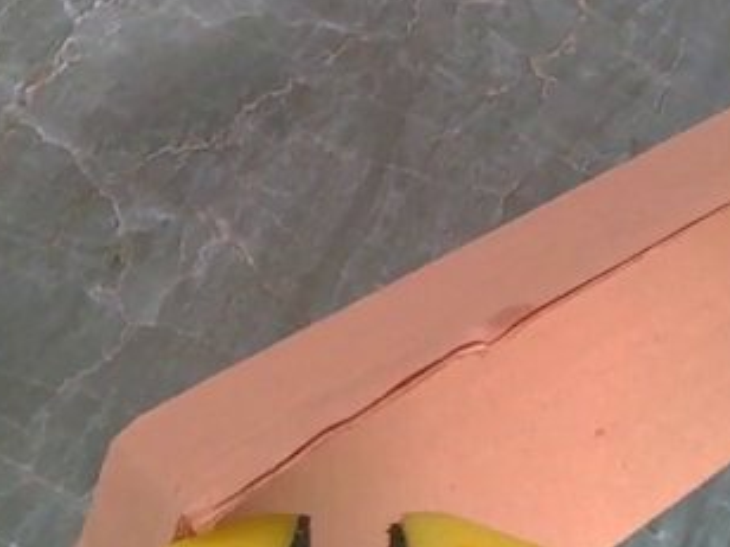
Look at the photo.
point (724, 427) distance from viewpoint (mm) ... 145
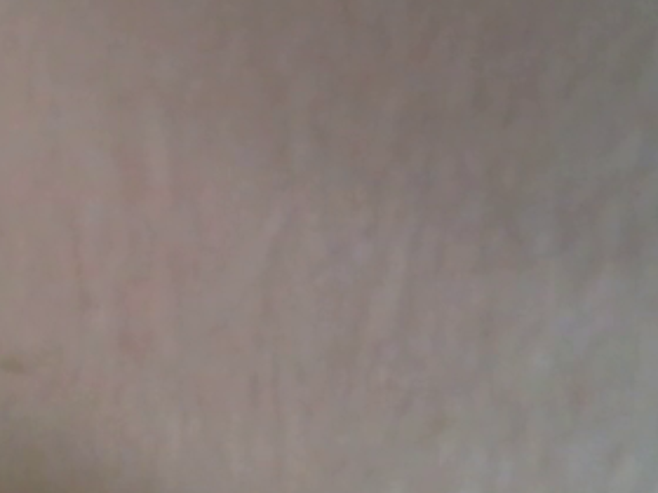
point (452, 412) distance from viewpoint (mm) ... 53
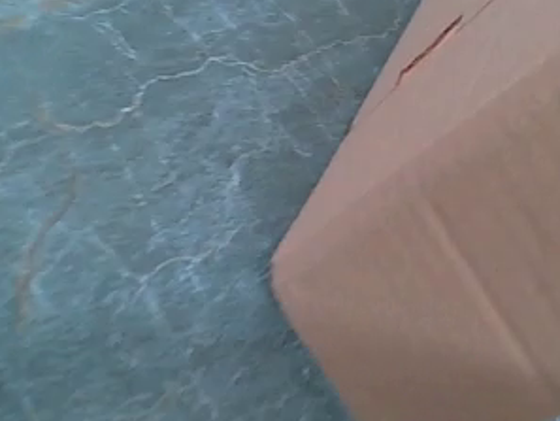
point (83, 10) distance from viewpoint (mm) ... 164
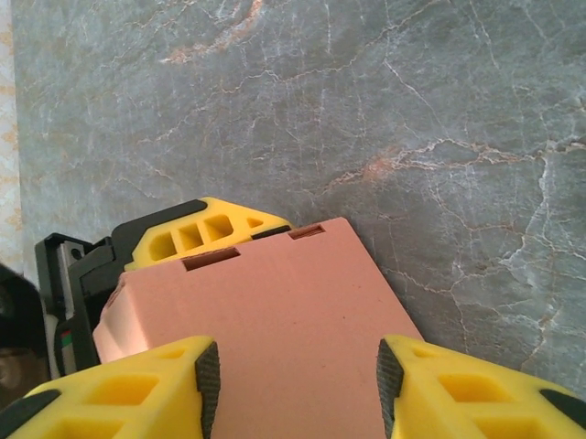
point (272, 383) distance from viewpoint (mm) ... 105
